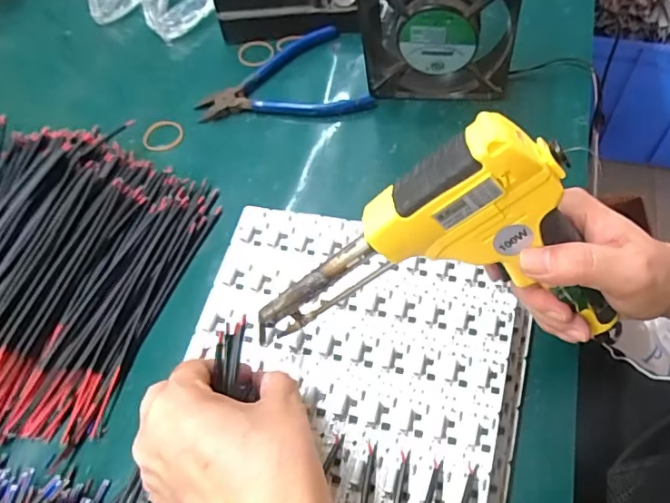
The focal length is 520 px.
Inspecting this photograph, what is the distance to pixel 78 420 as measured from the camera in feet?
1.17

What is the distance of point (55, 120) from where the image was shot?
1.746 feet

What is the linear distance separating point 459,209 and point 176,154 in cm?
31.2

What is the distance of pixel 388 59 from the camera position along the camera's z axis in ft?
1.57

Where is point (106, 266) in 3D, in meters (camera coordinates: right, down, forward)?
(-0.163, 0.014, 0.409)

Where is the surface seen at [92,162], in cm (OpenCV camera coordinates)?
(-18.4, -6.6, 44.8)

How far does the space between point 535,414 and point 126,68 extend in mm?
496

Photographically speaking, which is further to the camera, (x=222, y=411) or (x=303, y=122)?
(x=303, y=122)

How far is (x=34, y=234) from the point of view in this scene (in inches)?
16.35

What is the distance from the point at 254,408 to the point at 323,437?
6.8 centimetres

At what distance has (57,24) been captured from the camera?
1.997 feet

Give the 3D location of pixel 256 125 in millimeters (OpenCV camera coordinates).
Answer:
(-65, -108, 485)

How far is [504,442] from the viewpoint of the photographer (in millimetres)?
297

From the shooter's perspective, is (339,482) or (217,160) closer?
(339,482)

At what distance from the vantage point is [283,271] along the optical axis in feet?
1.17

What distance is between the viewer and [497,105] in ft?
1.51

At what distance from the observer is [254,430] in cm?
22.8

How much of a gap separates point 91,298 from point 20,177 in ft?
0.40

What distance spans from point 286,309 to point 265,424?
0.234 ft

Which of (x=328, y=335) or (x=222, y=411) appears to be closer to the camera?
(x=222, y=411)

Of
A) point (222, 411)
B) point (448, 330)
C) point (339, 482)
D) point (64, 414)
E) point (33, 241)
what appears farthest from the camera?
point (33, 241)

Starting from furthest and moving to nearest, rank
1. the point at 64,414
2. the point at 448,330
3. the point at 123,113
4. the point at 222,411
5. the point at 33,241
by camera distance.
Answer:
the point at 123,113 → the point at 33,241 → the point at 64,414 → the point at 448,330 → the point at 222,411

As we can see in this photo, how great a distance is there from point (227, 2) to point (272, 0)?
0.04 m
